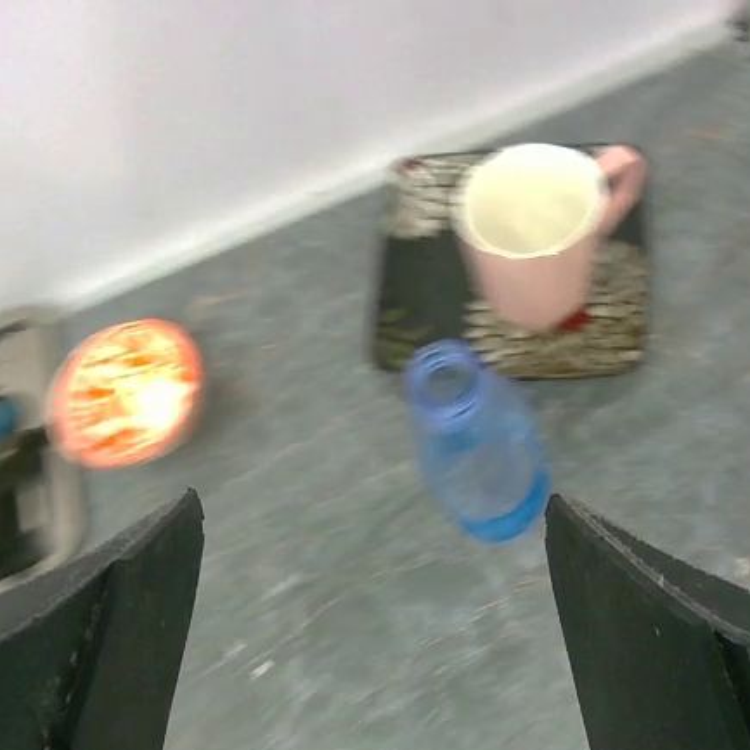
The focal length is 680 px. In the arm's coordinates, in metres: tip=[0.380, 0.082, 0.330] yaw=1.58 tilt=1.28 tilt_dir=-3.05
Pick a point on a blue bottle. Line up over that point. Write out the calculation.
Blue bottle: at (477, 437)
Going straight down, the gripper lands at: (517, 636)
Error right in the picture ≈ 0.009 m (as if seen from straight overhead; perspective puts the point's pixel left of the landing spot)
Error up in the picture ≈ 0.062 m
Picture right, in the arm's axes = (cos(yaw), sin(yaw)) = (cos(1.58), sin(1.58)) = (-0.009, 1.000)
Picture up, in the arm's axes = (-sin(yaw), cos(yaw)) = (-1.000, -0.009)
Move = error right × picture right + error up × picture up = 0.009 × (-0.009, 1.000) + 0.062 × (-1.000, -0.009) = (-0.062, 0.008) m
New position = tip + move = (0.380, 0.082) + (-0.062, 0.008) = (0.318, 0.090) m
Distance to move = √((-0.062)² + 0.008²) = 0.063 m
Lined up before the move (within 0.02 m)? 0.063 ≥ 0.02, so no
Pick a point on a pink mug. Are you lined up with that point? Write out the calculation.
Pink mug: at (534, 208)
Going straight down, the gripper lands at: (517, 636)
Error right in the picture ≈ 0.041 m
Error up in the picture ≈ 0.242 m
Picture right, in the arm's axes = (cos(yaw), sin(yaw)) = (cos(1.58), sin(1.58)) = (-0.009, 1.000)
Picture up, in the arm's axes = (-sin(yaw), cos(yaw)) = (-1.000, -0.009)
Move = error right × picture right + error up × picture up = 0.041 × (-0.009, 1.000) + 0.242 × (-1.000, -0.009) = (-0.242, 0.039) m
New position = tip + move = (0.380, 0.082) + (-0.242, 0.039) = (0.138, 0.121) m
Distance to move = √((-0.242)² + 0.039²) = 0.245 m
Lined up (within 0.02 m)? 0.245 ≥ 0.02, so no
